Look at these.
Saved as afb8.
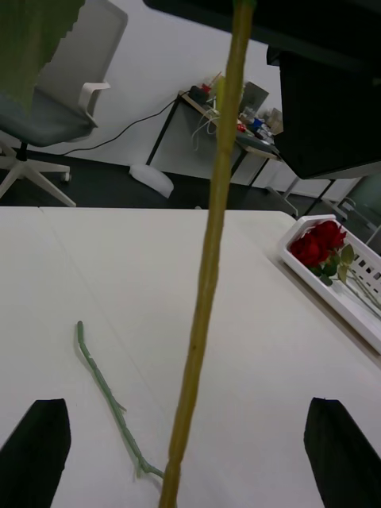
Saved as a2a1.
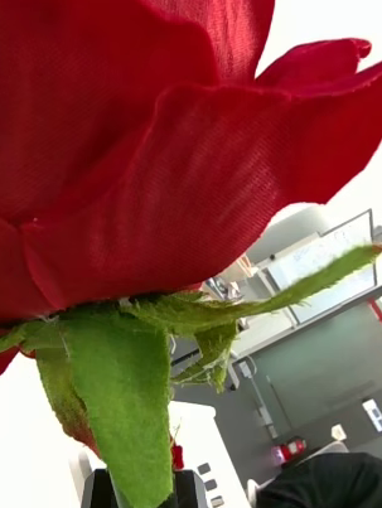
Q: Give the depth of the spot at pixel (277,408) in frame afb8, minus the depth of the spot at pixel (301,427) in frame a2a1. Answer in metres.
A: -4.92
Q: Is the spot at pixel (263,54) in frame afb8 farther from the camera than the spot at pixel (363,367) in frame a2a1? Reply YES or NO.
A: NO.
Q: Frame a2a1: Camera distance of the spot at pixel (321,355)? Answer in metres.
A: 5.47
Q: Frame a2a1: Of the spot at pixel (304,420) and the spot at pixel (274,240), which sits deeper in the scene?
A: spot at pixel (304,420)
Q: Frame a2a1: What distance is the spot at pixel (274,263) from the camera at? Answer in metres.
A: 3.94
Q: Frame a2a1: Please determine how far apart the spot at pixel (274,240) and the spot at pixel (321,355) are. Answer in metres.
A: 2.06
